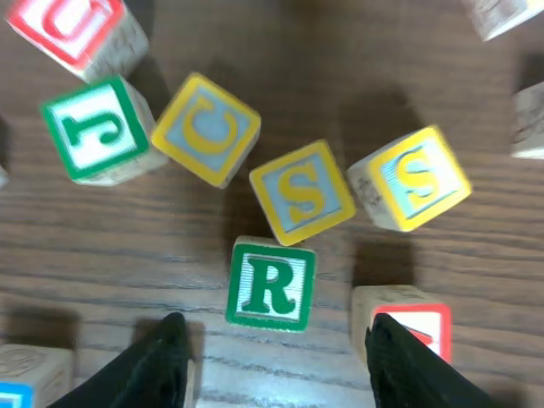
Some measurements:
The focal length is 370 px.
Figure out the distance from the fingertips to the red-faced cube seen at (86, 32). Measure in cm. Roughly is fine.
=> Straight-line range from the fingertips to the red-faced cube seen at (86, 32): 12 cm.
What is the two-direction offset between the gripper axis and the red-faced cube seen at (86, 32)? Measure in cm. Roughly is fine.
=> In the end effector's frame, pointing the fingers straight at the red-faced cube seen at (86, 32) calls for a shift of 6 cm left and 7 cm up.
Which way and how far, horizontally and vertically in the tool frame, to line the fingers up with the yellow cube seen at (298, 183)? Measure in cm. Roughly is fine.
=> The alignment correction needed for the yellow cube seen at (298, 183) in the gripper's frame is 1 cm right and 2 cm up.
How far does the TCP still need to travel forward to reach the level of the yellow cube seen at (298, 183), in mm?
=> The forward distance from the fingertips along the tool axis to the yellow cube seen at (298, 183) is 51 mm.
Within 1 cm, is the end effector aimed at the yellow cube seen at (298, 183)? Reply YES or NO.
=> NO
